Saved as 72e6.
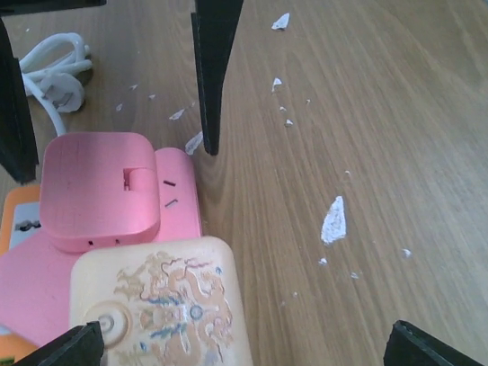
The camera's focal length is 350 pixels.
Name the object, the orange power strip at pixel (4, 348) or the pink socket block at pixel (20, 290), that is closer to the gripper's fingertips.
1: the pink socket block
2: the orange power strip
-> 1: the pink socket block
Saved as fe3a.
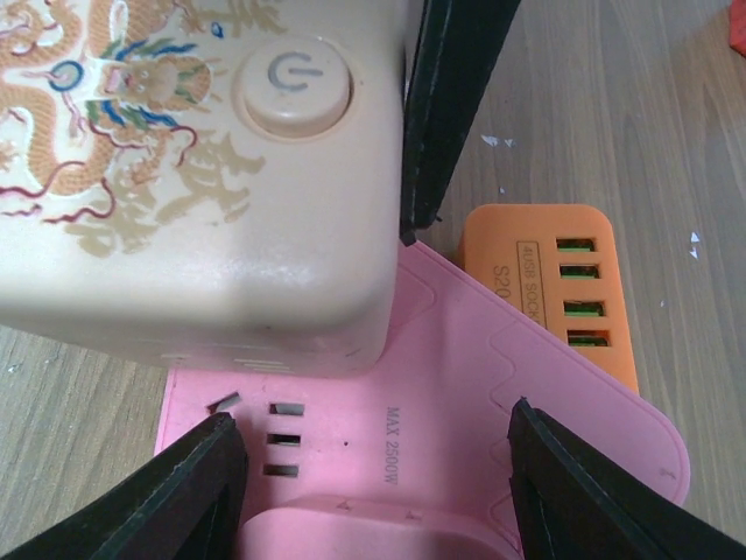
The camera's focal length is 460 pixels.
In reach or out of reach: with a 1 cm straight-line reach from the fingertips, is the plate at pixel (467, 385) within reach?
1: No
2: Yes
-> 1: No
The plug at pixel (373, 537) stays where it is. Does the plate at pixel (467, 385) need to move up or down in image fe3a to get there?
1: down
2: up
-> 1: down
